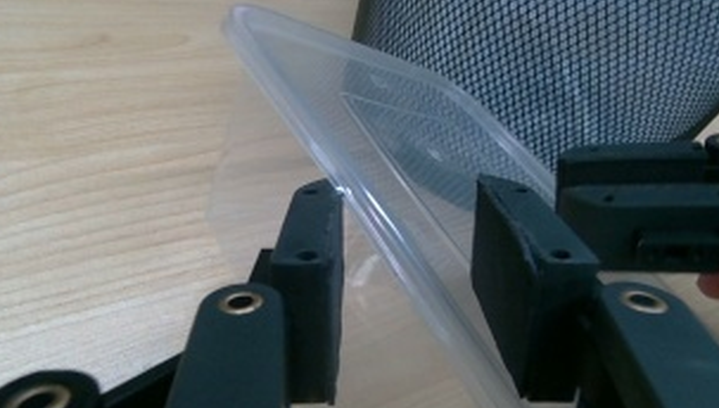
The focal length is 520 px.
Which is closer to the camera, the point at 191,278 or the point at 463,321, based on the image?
the point at 463,321

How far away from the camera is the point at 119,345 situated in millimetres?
162

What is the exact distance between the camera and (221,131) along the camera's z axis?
0.811ft

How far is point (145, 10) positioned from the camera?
0.31 meters

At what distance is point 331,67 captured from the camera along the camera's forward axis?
19.1 centimetres

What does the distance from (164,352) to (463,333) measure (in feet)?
0.36

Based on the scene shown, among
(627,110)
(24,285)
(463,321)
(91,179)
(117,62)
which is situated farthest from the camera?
(117,62)

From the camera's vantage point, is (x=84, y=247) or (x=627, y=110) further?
(x=627, y=110)

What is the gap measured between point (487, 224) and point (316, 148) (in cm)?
4.4

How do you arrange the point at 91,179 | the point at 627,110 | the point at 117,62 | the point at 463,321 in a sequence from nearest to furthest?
the point at 463,321 < the point at 91,179 < the point at 627,110 < the point at 117,62

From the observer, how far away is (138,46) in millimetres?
279

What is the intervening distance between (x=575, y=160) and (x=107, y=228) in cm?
16.4

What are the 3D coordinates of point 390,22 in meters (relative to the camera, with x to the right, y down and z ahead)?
(0.015, -0.087, 0.245)

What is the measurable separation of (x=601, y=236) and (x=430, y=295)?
52 mm

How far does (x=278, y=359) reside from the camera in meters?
0.06

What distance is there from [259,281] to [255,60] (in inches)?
3.32

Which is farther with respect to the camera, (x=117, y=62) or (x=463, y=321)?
(x=117, y=62)

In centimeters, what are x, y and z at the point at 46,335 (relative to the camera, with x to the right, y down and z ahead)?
(-9.6, 4.0, 15.8)

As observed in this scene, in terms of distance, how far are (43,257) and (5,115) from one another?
8.2 centimetres

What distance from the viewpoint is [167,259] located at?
188 mm

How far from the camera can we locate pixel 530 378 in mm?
79

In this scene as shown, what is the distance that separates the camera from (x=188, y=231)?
200 millimetres

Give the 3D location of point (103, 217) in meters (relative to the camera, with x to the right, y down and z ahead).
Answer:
(-0.097, 0.005, 0.194)
